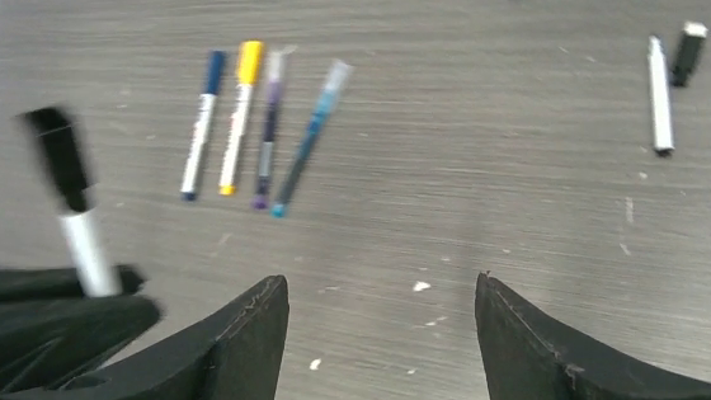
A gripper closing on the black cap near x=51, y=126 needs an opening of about 1.1 cm.
